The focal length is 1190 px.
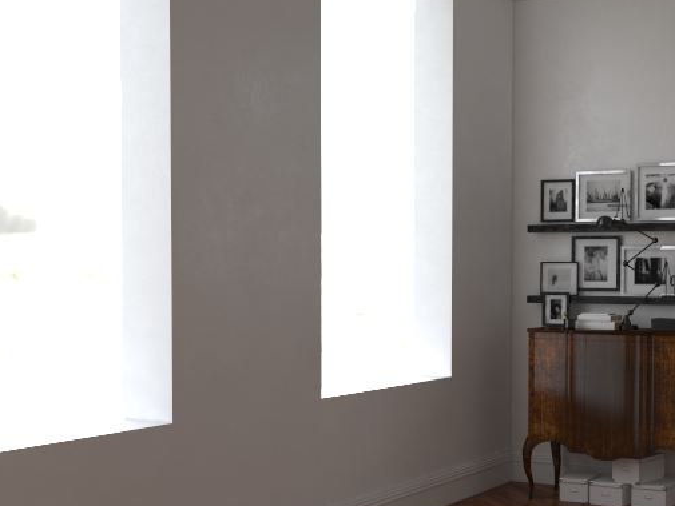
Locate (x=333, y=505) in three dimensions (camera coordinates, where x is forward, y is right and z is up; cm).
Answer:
(679, -2, -145)

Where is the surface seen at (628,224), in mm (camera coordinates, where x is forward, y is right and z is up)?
(8192, 2042, 202)

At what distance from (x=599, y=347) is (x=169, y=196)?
3470 millimetres

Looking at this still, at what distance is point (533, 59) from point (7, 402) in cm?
1231

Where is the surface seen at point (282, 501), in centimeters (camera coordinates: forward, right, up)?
(636, -29, -134)

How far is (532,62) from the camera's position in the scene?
29.2 feet

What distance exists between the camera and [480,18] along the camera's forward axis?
334 inches

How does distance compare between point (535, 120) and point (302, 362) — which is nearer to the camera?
point (302, 362)

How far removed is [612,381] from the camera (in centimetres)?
779

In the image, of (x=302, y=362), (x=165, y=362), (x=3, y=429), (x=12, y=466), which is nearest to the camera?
(x=12, y=466)

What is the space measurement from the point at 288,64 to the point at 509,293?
3.20 m

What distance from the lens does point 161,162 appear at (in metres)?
5.67

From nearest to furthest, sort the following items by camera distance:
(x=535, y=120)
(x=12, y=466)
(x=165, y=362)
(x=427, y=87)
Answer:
(x=12, y=466) → (x=165, y=362) → (x=427, y=87) → (x=535, y=120)

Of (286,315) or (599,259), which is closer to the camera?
(286,315)

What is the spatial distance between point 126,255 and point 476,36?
3.67 m

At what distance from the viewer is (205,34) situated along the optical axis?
5863 mm

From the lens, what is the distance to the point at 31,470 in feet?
16.0

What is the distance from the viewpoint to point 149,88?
18.7 ft

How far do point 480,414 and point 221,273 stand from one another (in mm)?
3183

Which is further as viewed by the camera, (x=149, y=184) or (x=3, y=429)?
(x=3, y=429)

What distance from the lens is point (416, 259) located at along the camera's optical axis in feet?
27.0

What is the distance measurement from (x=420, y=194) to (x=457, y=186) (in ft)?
0.87

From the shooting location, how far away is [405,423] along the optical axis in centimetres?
752
